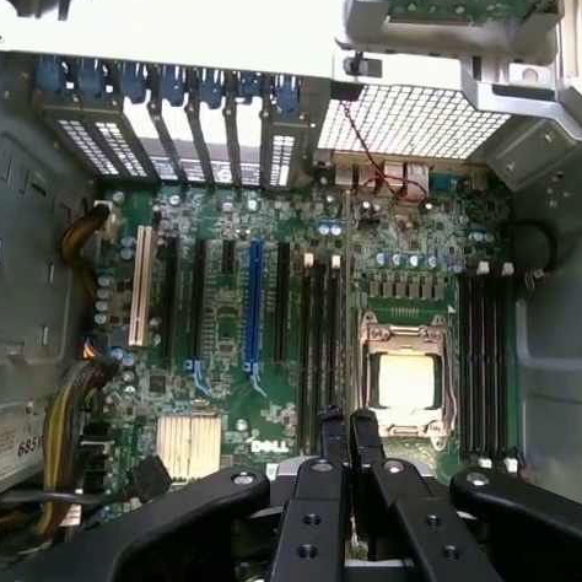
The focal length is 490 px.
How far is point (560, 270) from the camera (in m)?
0.333
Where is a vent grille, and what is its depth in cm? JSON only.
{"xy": [420, 122], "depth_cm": 29.0}
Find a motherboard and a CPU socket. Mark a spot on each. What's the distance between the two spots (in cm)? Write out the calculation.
Motherboard: pixel (253, 311), depth: about 35.7 cm
CPU socket: pixel (405, 360), depth: about 36.4 cm
Offset in the image plane: about 12.0 cm
Depth offset = 36.4 - 35.7 = 0.7 cm
Distance = sqrt(offset in the image plane^2 + depth offset^2) = sqrt(12.0^2 + 0.7^2) = 12.0 cm
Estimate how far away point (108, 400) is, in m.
0.333
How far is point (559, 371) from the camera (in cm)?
32.9
